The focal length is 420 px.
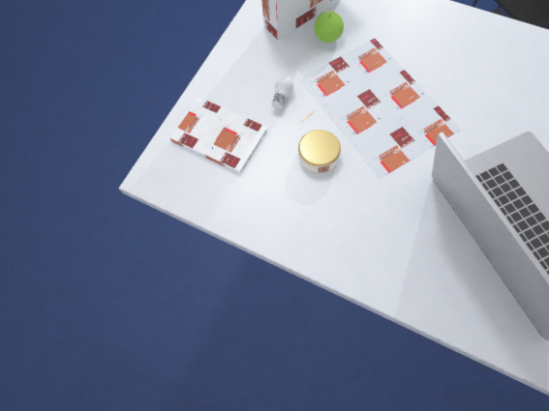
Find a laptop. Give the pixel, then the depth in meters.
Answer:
(534, 217), 0.782 meters

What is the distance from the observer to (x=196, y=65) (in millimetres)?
2053

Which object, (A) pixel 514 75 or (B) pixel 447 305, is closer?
(B) pixel 447 305

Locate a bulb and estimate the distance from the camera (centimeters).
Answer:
(282, 91), 88.5 centimeters

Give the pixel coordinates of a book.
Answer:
(219,134)

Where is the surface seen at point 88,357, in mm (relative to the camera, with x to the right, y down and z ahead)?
(-694, 568, 1568)

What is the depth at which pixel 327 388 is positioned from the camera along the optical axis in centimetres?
149.3

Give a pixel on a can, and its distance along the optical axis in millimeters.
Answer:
(319, 151), 828 millimeters

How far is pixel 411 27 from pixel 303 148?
0.428 m

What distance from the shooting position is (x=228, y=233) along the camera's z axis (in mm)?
810

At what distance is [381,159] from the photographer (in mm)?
854

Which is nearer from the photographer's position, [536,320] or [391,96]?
[536,320]

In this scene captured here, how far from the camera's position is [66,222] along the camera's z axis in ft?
5.817

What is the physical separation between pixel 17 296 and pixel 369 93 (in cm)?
156.2

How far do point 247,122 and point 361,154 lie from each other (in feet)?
0.814

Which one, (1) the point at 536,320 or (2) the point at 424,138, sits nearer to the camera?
(1) the point at 536,320

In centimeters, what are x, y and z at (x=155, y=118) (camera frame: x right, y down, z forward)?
(-55.6, -40.7, 194.8)

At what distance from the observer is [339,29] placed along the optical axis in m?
0.927

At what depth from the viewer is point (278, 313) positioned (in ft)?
5.235

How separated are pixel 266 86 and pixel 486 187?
500mm

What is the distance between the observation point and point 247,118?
2.916ft
